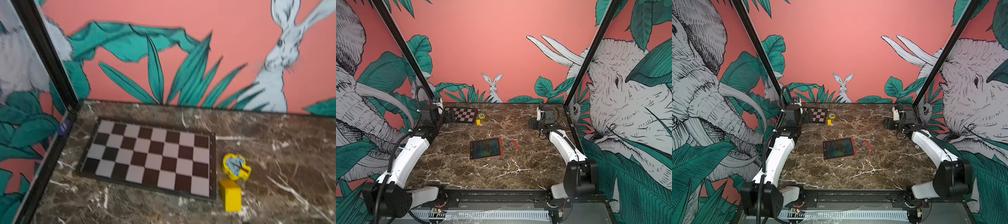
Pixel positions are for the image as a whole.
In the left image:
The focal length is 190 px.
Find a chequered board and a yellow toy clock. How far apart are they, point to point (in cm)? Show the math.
Chequered board: at (147, 157), depth ≈ 40.1 cm
Yellow toy clock: at (236, 166), depth ≈ 40.0 cm
Offset in the image plane ≈ 18.7 cm
Depth offset = 40.1 − 40.0 = 0.1 cm
Straight-line distance = √(offset in the image plane² + depth offset²) = √(18.7² + 0.1²) = 18.7 cm
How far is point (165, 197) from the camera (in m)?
0.38
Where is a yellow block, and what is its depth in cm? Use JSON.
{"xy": [232, 199], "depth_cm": 35.7}
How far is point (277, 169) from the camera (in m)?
0.41
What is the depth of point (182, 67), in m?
0.46
